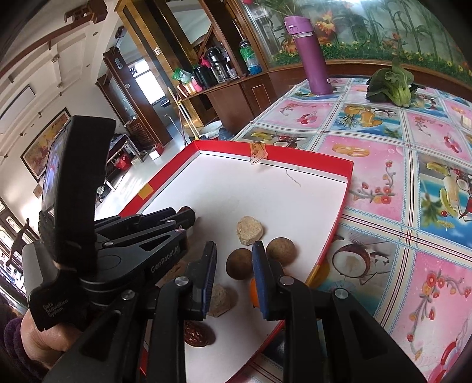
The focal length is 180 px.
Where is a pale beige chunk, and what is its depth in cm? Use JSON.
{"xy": [249, 230], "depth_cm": 15.6}
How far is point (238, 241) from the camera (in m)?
0.169
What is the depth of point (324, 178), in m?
0.183
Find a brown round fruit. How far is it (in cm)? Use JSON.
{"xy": [239, 263], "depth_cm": 13.4}
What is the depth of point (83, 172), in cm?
6.3
